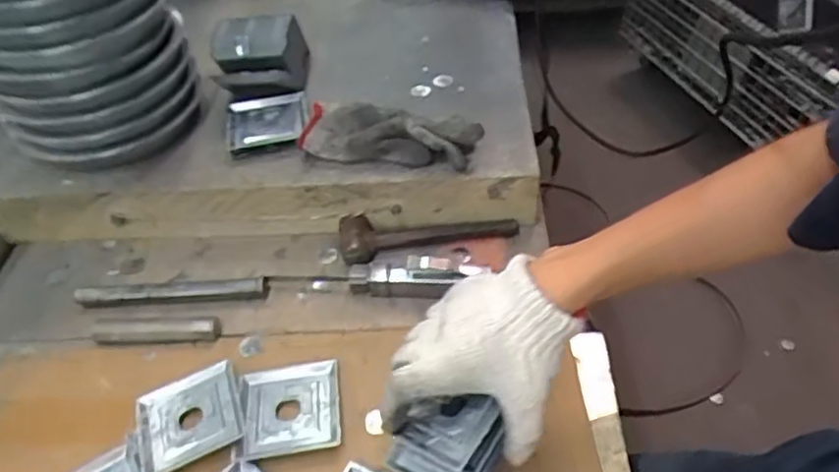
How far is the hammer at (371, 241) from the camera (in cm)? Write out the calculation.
Edges: (339, 249), (519, 224)
Actual size parallel to the image plane ≈ 19.8 cm
Size in pixels = √((519 - 339)² + (249 - 224)²) = 182 px
Focal length ≈ 660 px
Depth = focal length · actual size / size in pixels = 660 · 19.8 / 182 = 71.8 cm
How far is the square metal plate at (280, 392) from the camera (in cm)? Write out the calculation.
Edges: (242, 409), (340, 409)
Actual size parallel to the image plane ≈ 8.5 cm
Size in pixels = 340 - 242 = 98 px
Depth = focal length · actual size / size in pixels = 660 · 8.5 / 98 = 57.2 cm
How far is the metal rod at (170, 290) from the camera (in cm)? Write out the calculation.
Edges: (73, 297), (267, 286)
Actual size parallel to the image plane ≈ 20.3 cm
Size in pixels = √((267 - 73)² + (297 - 286)²) = 194 px
Depth = focal length · actual size / size in pixels = 660 · 20.3 / 194 = 69.1 cm
